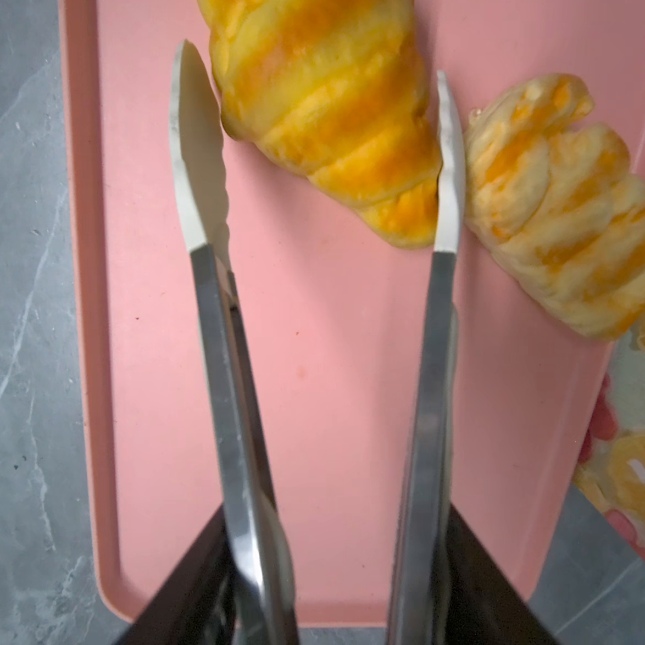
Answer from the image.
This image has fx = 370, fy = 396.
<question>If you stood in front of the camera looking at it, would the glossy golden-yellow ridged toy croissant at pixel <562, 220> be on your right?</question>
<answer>no</answer>
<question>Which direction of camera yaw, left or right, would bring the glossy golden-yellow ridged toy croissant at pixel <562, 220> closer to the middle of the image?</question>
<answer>right</answer>
